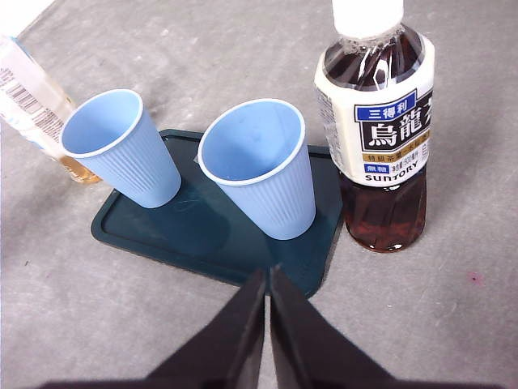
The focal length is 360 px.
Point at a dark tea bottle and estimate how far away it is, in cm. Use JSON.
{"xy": [375, 74], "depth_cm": 17.4}
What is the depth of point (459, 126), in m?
0.353
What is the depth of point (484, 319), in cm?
25.9
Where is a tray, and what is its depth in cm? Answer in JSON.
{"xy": [200, 234], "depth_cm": 36.4}
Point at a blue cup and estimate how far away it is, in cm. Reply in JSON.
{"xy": [110, 134], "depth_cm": 37.5}
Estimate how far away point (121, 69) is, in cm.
59.5
